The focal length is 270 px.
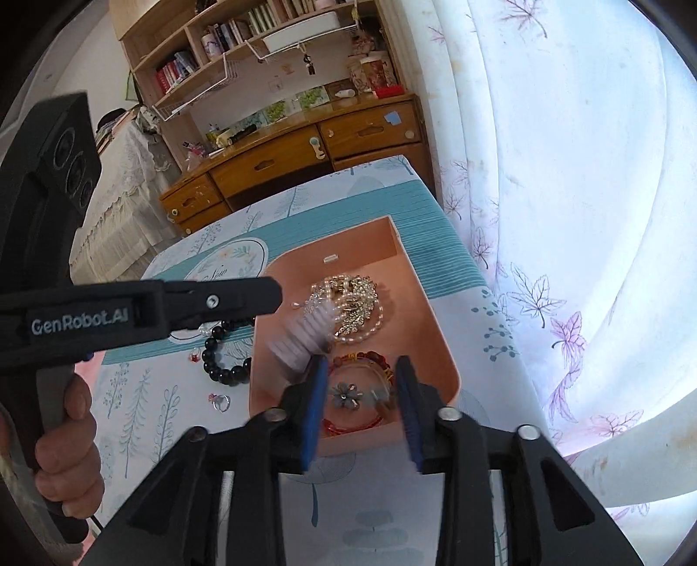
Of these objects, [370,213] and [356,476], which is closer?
[356,476]

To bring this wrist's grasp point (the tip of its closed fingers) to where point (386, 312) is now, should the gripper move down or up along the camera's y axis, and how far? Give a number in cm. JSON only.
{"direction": "up", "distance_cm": 2.5}

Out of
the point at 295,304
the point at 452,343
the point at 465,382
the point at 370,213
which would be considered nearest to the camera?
the point at 465,382

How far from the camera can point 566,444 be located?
0.20 m

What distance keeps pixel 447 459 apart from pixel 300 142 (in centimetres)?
100.6

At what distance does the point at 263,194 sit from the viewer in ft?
3.26

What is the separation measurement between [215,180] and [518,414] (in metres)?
1.20

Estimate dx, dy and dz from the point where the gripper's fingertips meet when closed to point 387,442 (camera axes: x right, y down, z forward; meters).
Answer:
(0.017, 0.054, 0.024)

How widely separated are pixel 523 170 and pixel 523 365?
206 millimetres

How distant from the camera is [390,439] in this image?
14.9cm

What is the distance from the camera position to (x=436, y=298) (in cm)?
22.7

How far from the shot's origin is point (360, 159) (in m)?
0.88

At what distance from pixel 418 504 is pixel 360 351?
126mm

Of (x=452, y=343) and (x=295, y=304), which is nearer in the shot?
(x=452, y=343)

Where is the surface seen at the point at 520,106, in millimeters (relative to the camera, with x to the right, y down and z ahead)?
(160, -192, 177)

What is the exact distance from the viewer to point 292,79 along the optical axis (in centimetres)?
102.0

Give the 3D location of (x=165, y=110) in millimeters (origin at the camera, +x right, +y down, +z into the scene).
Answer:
(-993, -970, 835)

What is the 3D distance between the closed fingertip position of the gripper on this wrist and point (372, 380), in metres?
0.06

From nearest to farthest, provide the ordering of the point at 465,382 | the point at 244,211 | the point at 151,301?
the point at 151,301
the point at 465,382
the point at 244,211

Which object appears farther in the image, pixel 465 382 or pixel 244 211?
pixel 244 211

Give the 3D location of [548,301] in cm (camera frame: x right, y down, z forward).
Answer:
(25.9, 0.3, 30.0)

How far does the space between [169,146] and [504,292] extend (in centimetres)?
159.3

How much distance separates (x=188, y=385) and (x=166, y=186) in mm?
1362

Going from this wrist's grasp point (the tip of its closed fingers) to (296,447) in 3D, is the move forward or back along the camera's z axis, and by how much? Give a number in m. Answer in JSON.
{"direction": "back", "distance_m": 0.062}

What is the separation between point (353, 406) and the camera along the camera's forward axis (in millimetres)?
173

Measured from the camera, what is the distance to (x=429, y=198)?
330 mm

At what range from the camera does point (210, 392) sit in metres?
0.23
